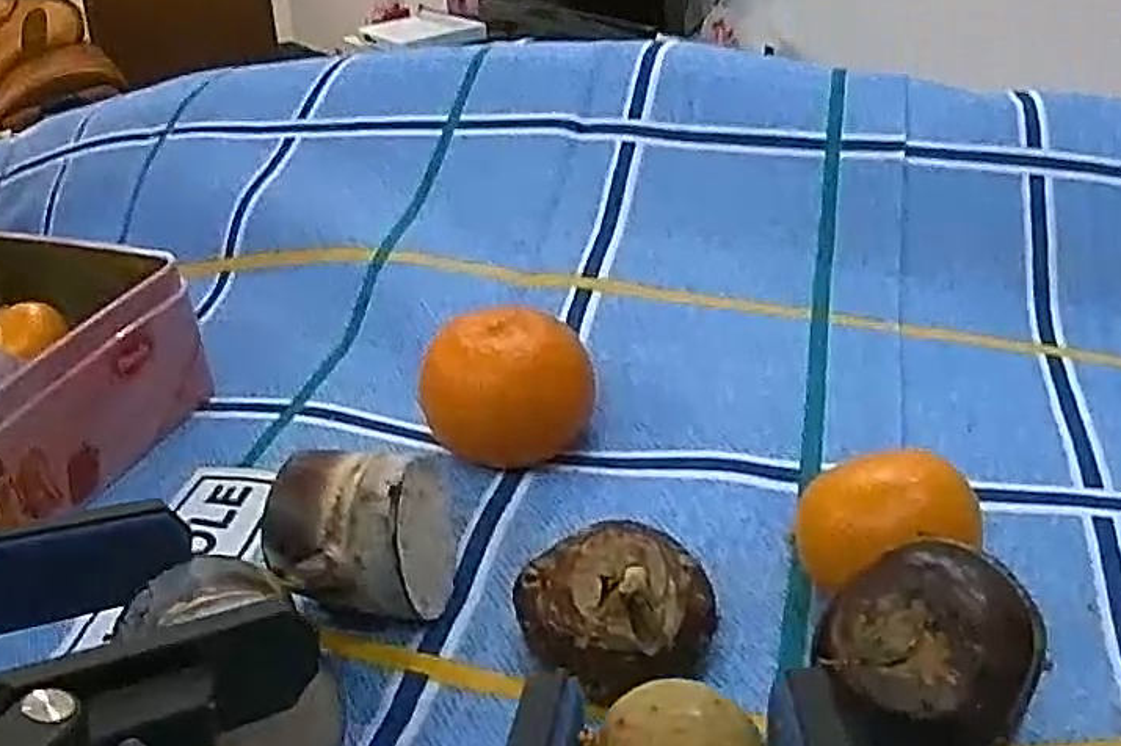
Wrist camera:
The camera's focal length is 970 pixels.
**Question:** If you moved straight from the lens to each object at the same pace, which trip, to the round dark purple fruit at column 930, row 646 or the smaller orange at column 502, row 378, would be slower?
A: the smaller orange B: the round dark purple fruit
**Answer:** A

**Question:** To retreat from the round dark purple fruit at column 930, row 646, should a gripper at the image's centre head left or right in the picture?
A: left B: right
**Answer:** A

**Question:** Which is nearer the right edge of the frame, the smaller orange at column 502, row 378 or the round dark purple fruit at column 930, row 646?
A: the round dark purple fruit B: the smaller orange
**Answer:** A

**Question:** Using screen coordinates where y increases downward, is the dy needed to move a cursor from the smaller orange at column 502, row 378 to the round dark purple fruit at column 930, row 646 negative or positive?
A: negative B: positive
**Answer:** B

